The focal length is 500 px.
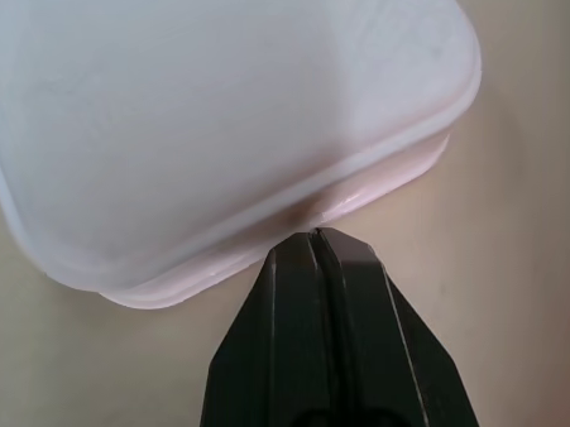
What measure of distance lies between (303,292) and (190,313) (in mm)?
41

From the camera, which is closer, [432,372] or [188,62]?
[432,372]

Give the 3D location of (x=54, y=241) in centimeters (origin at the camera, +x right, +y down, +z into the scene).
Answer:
(-3.6, 0.5, 7.8)

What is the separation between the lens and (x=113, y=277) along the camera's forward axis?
7.7cm

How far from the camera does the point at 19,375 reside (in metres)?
0.10

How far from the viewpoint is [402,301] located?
0.07m

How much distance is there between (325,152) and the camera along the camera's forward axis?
8.3cm

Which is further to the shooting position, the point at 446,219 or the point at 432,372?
the point at 446,219

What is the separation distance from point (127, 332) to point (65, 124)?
4.5 cm

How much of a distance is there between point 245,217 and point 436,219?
0.05m

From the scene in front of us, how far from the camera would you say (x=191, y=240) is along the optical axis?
7.9 centimetres

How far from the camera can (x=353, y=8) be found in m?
0.09

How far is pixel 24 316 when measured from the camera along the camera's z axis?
0.11 meters

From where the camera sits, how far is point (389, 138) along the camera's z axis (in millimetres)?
85

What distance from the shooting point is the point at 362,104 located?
85 millimetres

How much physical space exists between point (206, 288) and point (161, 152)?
3.2 cm

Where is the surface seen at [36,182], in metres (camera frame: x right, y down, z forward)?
(-0.040, -0.005, 0.080)

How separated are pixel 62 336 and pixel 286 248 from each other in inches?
2.39

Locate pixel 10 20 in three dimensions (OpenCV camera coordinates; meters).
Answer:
(-0.052, -0.037, 0.093)

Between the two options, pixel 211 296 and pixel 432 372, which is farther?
pixel 211 296
